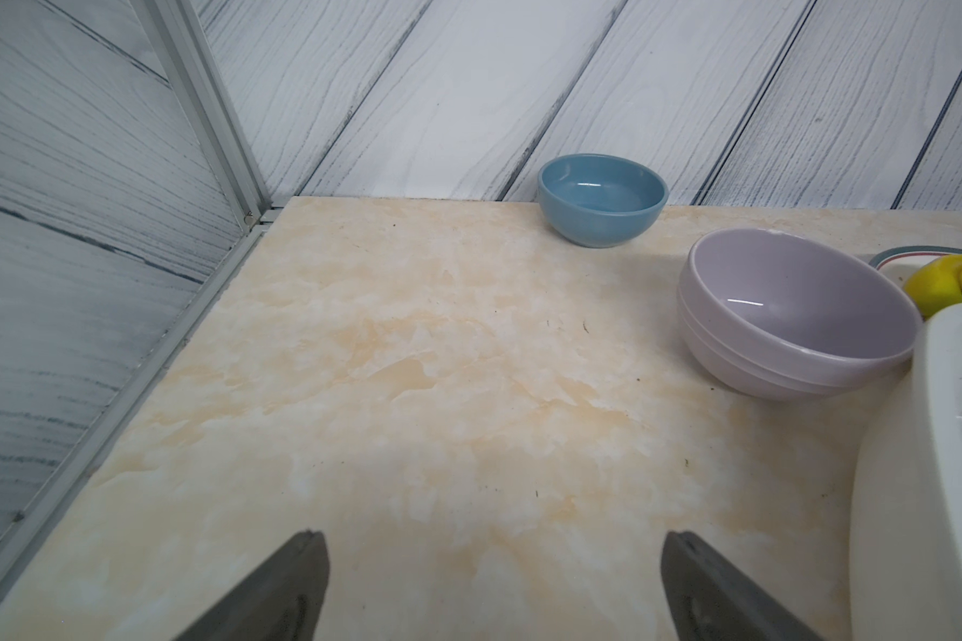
how far should the hand go to the side and up or down to be in front of the blue bowl at pixel (x=603, y=198)
Right: 129 millimeters, up: 34 millimeters
what sideways move puts the gripper in line with the lilac bowl at pixel (x=793, y=319)?
Right: 213 millimeters
How far is the blue bowl at pixel (x=603, y=198) beyond where the jaws currently end, along the gripper axis?
Roughly 336 millimeters
In gripper-forward terms, how far away is the lilac bowl at pixel (x=793, y=319) from the tips?
Roughly 162 millimeters
